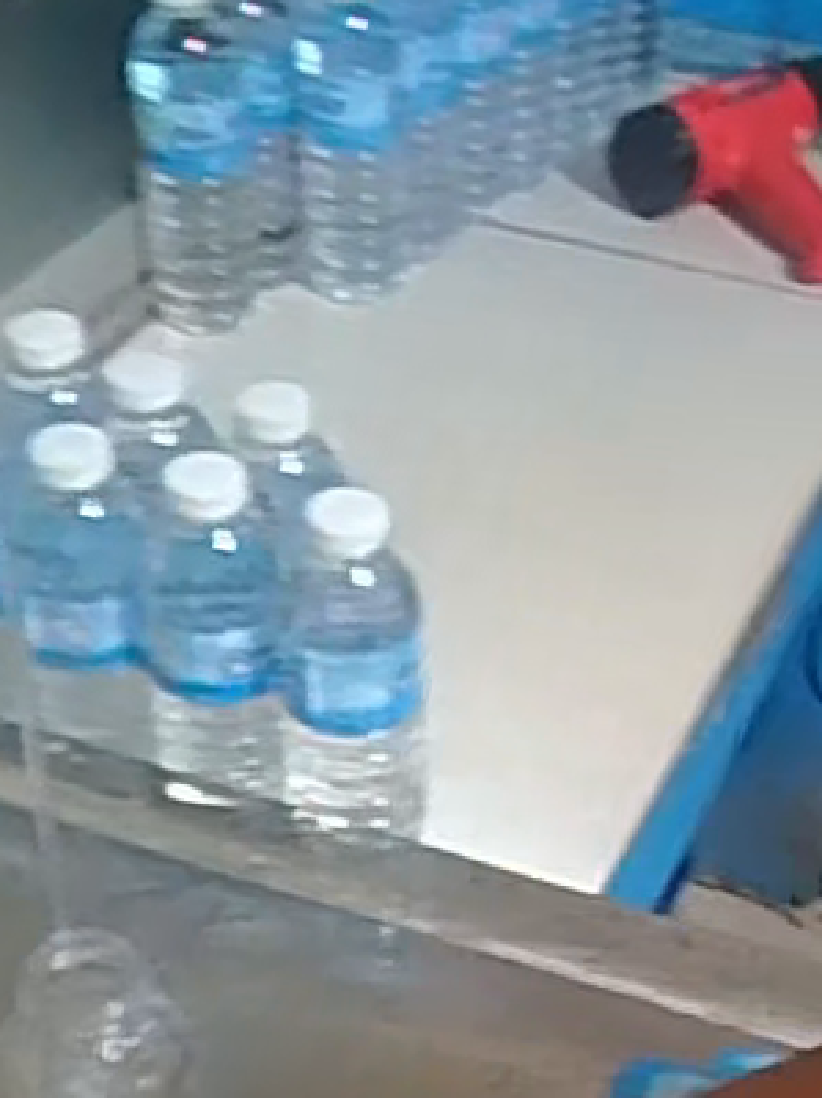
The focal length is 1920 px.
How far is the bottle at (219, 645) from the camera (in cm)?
75.1
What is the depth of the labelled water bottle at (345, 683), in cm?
74.1
